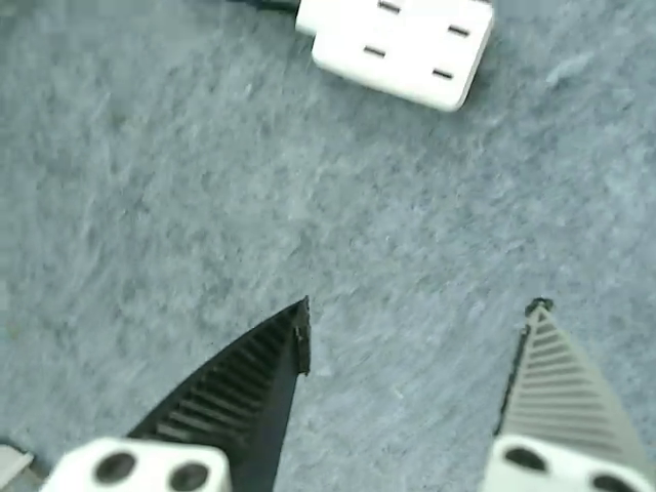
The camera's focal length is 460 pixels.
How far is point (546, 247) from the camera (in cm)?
17.4
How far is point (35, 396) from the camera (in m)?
0.22
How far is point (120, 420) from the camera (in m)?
0.22
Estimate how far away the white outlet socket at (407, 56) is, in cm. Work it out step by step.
Real size ≈ 5.0 cm
Opposite edges: (312, 56), (482, 56)
Size in pixels = 482 - 312 = 170 px
Depth = focal length × real size / size in pixels = 460 × 5.0 / 170 = 13.5 cm
